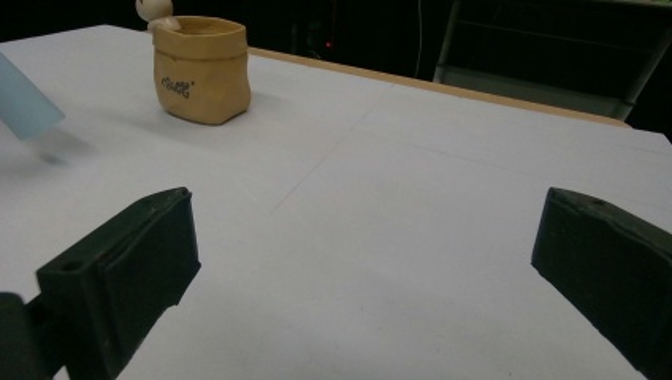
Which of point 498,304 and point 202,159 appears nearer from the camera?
point 498,304

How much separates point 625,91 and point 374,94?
1.491 metres

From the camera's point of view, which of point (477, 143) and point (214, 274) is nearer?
point (214, 274)

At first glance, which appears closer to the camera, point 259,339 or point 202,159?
point 259,339

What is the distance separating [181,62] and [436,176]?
0.226 metres

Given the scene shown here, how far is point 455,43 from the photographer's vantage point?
5.106 feet

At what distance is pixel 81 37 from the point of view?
1.686 feet

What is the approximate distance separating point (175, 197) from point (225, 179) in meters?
0.171

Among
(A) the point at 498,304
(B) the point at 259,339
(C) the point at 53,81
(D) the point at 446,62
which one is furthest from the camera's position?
(D) the point at 446,62

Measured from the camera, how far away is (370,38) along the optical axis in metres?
1.776

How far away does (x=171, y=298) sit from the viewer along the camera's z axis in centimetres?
7.8

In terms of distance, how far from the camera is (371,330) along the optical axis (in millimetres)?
158

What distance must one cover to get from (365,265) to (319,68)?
1.166ft

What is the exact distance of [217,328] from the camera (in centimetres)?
15.3

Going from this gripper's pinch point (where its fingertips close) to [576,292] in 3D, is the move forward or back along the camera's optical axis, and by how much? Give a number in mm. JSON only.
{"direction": "back", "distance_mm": 33}

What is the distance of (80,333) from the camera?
0.181 feet

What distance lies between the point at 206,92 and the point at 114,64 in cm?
22.9

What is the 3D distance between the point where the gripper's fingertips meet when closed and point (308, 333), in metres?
0.073

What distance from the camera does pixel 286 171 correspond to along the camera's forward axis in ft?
0.849

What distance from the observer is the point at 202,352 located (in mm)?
144

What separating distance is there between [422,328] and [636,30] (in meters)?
1.661

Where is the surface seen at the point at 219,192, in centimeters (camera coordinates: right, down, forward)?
(-7.8, 0.1, 23.3)

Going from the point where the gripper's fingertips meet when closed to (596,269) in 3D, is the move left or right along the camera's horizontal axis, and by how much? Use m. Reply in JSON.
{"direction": "right", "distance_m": 0.048}

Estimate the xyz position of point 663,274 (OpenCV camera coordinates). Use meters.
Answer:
(0.059, 0.015, 0.062)

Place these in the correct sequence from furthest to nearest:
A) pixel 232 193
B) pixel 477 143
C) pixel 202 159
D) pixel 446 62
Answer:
pixel 446 62 → pixel 477 143 → pixel 202 159 → pixel 232 193

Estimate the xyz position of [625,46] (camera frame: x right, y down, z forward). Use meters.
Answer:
(1.100, -0.546, 1.292)

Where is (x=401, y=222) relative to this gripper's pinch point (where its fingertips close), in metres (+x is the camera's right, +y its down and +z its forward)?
(0.034, 0.012, 0.108)
